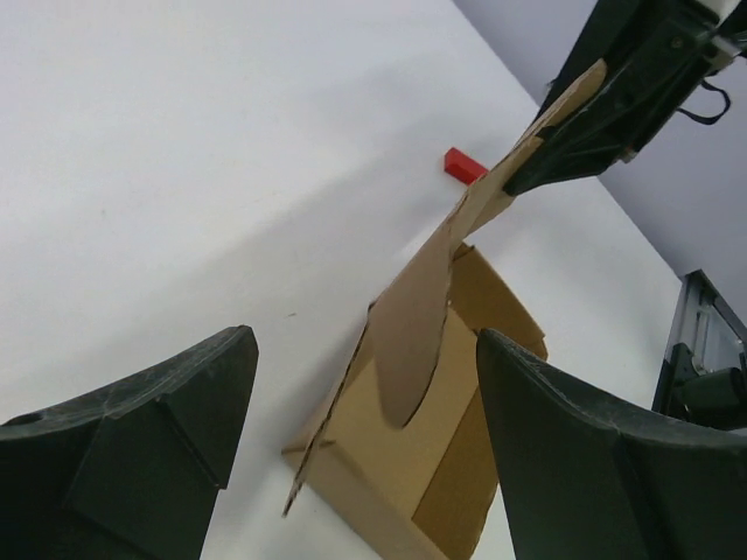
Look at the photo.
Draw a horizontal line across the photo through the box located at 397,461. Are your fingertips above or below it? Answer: The fingertips appear above the box located at 397,461 in the photo.
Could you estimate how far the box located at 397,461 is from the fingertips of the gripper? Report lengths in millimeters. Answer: Something like 169 mm.
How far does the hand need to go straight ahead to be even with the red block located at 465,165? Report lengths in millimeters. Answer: Looks like 316 mm.
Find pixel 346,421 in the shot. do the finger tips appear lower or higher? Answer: In the shot, the finger tips appear higher than pixel 346,421.
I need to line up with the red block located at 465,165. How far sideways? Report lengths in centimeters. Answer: My estimate is 9.1 cm to the right.
